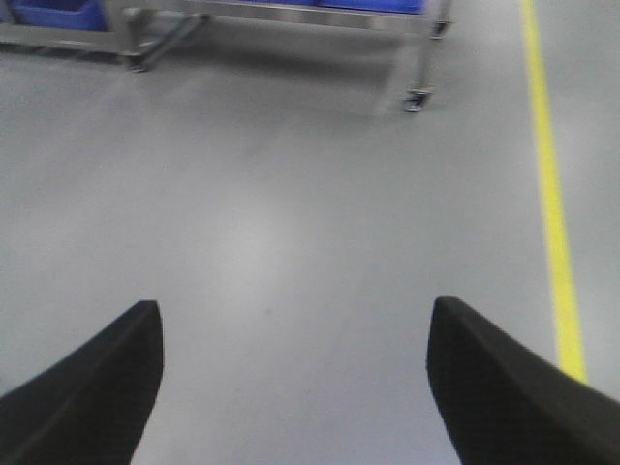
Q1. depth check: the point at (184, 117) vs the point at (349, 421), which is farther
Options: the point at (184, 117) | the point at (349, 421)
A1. the point at (184, 117)

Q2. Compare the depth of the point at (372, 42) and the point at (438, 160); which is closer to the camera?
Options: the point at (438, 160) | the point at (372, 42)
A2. the point at (438, 160)

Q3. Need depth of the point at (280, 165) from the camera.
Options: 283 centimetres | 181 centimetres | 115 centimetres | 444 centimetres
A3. 181 centimetres

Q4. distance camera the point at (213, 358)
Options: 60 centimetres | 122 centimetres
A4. 122 centimetres

